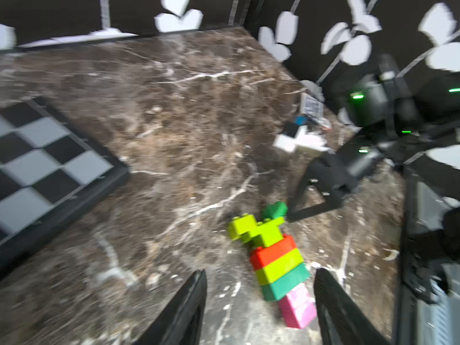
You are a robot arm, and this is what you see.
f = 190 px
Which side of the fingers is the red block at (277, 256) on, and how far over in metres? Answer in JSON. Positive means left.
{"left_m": -0.028}
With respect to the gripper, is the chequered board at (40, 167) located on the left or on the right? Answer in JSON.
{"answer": "left"}
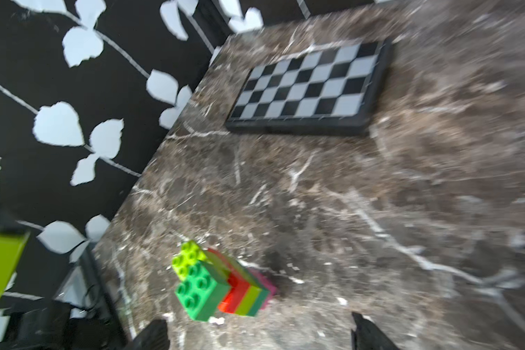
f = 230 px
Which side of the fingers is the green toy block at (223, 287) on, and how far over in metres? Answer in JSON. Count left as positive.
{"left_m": 0.028}
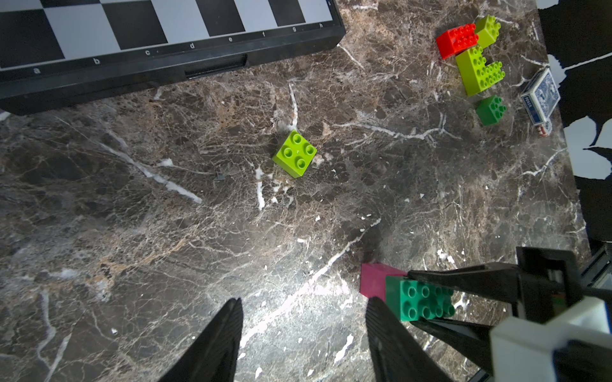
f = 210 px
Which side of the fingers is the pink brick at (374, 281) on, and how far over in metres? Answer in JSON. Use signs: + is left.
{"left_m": -0.078}
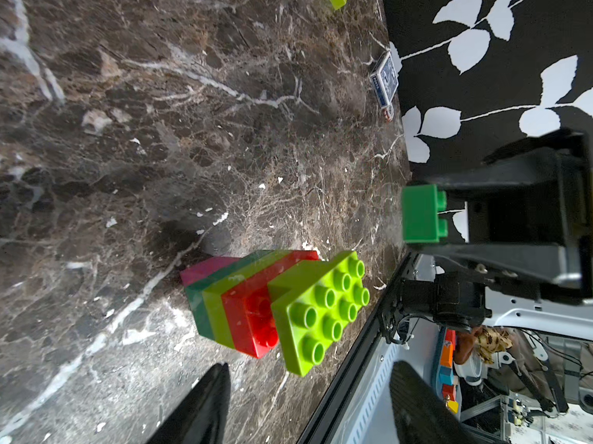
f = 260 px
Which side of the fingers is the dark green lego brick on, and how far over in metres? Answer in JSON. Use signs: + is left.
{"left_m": -0.068}
